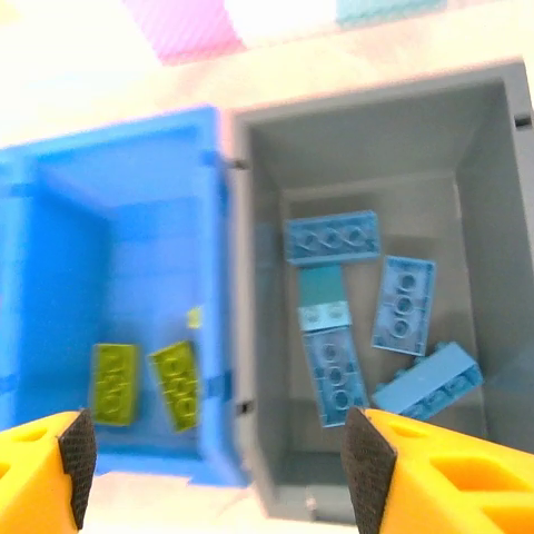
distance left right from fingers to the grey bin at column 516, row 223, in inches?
Right: 5.9 inches
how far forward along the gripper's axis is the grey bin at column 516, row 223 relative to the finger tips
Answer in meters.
0.135 meters
